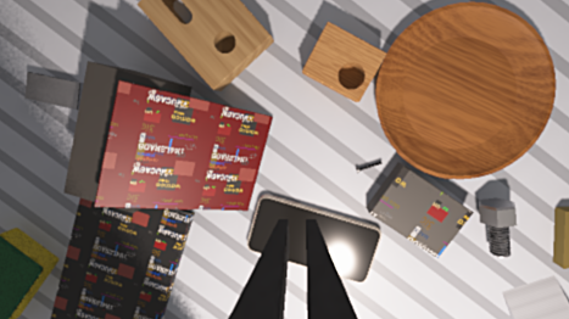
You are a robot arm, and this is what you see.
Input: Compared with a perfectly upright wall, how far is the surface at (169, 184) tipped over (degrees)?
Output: 55°
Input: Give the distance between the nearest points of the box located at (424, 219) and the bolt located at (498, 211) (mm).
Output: 8 millimetres
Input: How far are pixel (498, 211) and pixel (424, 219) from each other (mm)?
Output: 69 millimetres
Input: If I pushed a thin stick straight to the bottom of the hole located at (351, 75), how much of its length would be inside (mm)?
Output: 25 millimetres
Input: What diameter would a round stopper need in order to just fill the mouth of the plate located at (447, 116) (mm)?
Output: 167 millimetres
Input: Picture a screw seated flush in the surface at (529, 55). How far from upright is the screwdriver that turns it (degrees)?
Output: 21°
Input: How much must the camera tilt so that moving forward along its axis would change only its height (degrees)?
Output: 12°
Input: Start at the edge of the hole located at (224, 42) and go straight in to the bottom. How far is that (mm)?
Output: 25 millimetres
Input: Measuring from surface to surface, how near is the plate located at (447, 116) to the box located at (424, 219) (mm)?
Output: 5 millimetres
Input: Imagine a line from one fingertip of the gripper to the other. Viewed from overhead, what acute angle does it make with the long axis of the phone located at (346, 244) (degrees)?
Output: 17°
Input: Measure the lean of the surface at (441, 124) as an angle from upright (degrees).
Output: 90°
